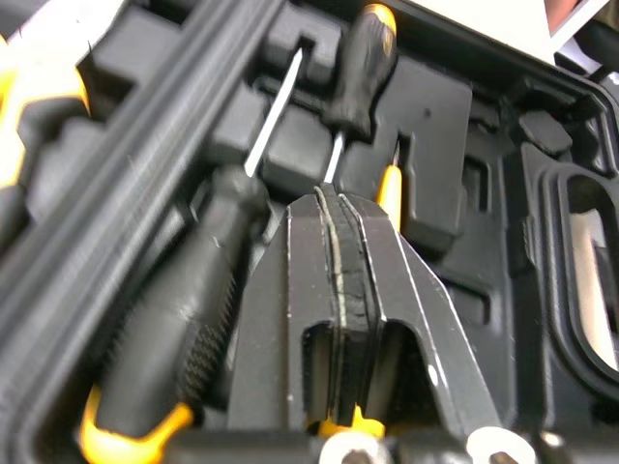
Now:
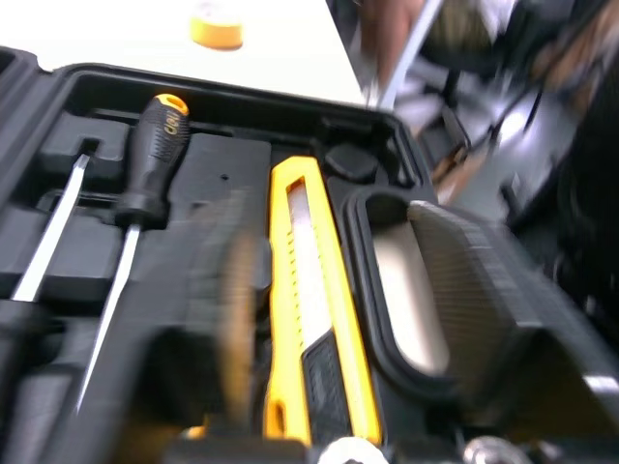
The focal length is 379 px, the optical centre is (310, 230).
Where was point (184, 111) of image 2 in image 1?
[394, 32]
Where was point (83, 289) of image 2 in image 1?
[296, 183]
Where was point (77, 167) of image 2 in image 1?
[296, 62]
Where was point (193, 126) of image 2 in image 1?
[397, 49]
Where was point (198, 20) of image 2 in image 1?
out of view
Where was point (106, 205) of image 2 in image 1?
[313, 107]
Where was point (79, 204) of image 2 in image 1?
[291, 99]
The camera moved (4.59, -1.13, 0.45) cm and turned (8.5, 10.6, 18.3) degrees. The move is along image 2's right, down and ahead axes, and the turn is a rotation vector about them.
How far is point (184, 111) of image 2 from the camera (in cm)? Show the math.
Same point in image 1: (394, 32)
Lens distortion: small
Without the rotation = (394, 32) rotated by (-8.5, -10.6, -18.3) degrees = (268, 95)
Parallax in x = 268 - 184 = 84 px
Pixels from centre = 268 - 310 = -42 px
Depth = (focal length × move right - pixels from centre × move ahead) / parallax = (379 × 4.59 - (-42) × 0.45) / 84 = (1739.61 - (-18.9)) / 84 = 1758.51 / 84 = 20.9 cm
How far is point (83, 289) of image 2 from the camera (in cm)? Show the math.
Same point in image 1: (296, 183)
Lens distortion: small
Without the rotation = (296, 183) rotated by (-8.5, -10.6, -18.3) degrees = (220, 256)
Parallax in x = 220 - 83 = 137 px
Pixels from centre = 220 - 310 = -90 px
Depth = (focal length × move right - pixels from centre × move ahead) / parallax = (379 × 4.59 - (-90) × 0.45) / 137 = (1739.61 - (-40.5)) / 137 = 1780.11 / 137 = 13.0 cm
